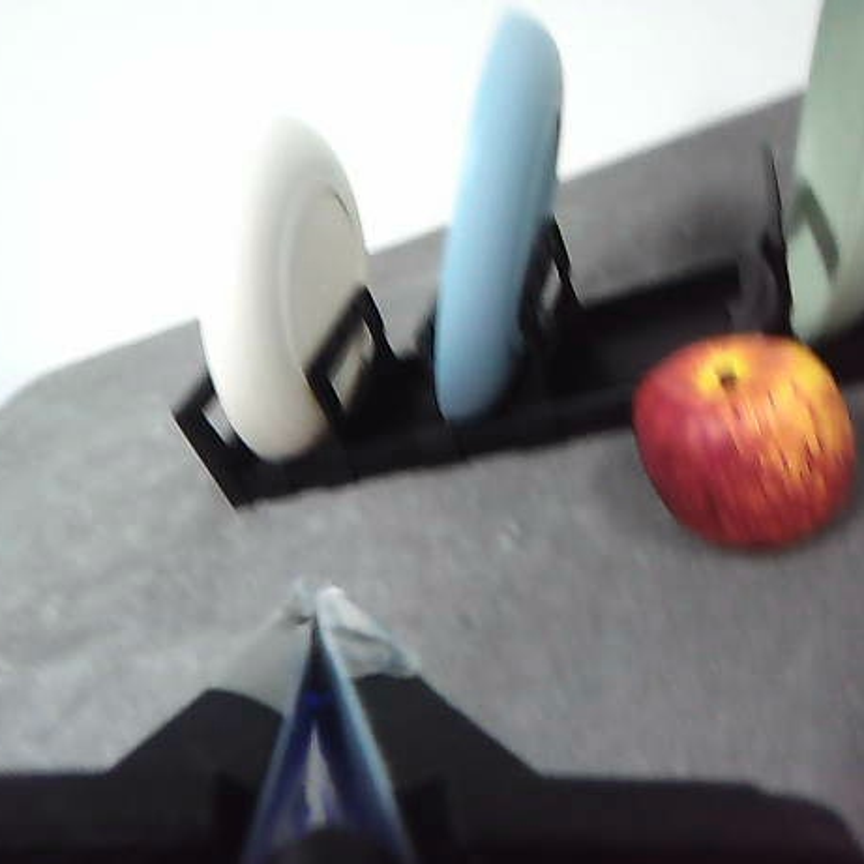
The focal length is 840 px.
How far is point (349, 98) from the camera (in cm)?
76.8
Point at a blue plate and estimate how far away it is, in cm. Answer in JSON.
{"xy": [508, 186], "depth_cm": 35.0}
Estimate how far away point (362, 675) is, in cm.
10.0
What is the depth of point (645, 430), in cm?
31.4
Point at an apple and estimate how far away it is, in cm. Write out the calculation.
Location: (744, 439)
Edges: (697, 341), (796, 539)
Apparent size = sqrt((796 - 697)^2 + (539 - 341)^2) = 221 px
Real size ≈ 8.0 cm
Distance from the camera = focal length * real size / apparent size = 840 * 8.0 / 221 = 30.4 cm
